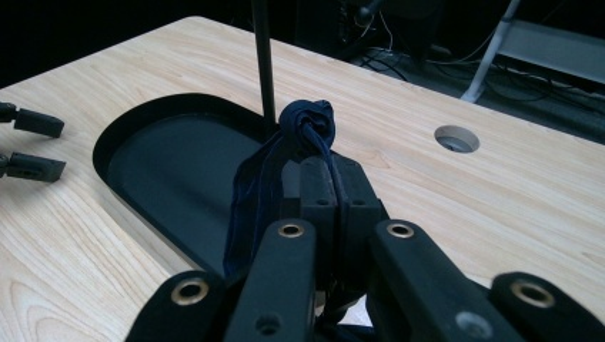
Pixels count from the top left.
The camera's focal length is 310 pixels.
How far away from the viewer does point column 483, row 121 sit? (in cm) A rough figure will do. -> 38cm.
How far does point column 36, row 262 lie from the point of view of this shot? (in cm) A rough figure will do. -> 25cm.
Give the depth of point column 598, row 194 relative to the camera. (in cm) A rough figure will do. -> 30cm.
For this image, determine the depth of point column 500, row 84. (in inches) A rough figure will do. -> 64in.
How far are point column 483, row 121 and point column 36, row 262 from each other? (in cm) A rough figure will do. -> 47cm.
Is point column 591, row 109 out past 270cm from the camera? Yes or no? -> No.
